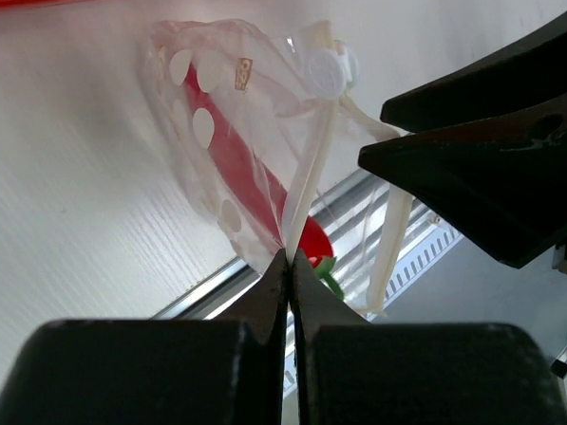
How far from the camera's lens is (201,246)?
0.292 m

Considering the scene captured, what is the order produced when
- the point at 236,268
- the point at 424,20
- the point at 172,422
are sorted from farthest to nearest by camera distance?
the point at 424,20, the point at 236,268, the point at 172,422

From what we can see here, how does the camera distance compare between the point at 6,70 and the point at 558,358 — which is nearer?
the point at 6,70

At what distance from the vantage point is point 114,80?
242mm

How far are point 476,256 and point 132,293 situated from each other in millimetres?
402

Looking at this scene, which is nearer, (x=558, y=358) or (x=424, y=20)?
(x=424, y=20)

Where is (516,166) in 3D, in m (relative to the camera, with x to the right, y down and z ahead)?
(0.085, -0.017, 0.131)

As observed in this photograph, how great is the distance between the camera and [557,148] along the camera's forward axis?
0.388ft

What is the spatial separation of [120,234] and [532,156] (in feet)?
0.808

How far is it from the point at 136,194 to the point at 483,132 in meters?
0.219

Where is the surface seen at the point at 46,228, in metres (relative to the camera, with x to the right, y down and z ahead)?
(-0.153, 0.010, 0.241)

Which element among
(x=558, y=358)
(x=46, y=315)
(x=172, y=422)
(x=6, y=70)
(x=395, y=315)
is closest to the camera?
(x=172, y=422)

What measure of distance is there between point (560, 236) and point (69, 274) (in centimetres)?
27.8

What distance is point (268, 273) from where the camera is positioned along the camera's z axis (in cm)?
11.7

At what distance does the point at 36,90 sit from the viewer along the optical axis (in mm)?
224

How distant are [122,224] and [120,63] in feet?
0.352

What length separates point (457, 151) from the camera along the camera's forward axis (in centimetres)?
14.1

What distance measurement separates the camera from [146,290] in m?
0.279

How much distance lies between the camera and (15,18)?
0.213 m

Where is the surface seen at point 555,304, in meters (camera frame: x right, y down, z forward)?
(0.448, 0.153, 0.592)

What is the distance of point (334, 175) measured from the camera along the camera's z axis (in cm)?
33.8

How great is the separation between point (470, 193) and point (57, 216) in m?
0.242

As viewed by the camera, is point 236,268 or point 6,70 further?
point 236,268
